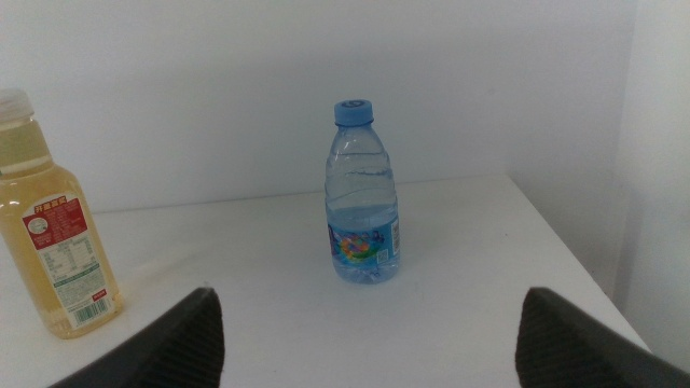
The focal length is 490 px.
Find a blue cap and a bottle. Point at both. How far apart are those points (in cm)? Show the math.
Blue cap: at (353, 109), depth ≈ 39.0 cm
Bottle: at (360, 184), depth ≈ 40.8 cm
Offset across the image ≈ 6.0 cm
Depth offset = 40.8 - 39.0 = 1.8 cm
Straight-line distance = sqrt(offset across the image^2 + depth offset^2) = sqrt(6.0^2 + 1.8^2) = 6.3 cm
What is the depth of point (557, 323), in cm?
9.8
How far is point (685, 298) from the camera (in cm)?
52.7
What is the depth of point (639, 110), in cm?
57.5
